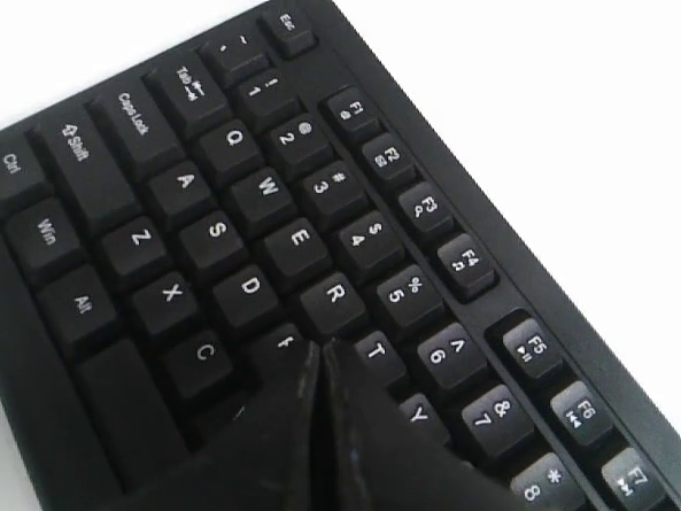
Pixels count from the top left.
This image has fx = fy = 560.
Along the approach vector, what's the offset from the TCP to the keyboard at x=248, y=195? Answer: It's 57 millimetres.
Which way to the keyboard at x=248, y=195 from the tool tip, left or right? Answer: Left.
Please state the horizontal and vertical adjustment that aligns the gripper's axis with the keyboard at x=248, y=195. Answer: The gripper should go 19 millimetres to the left and 33 millimetres up.
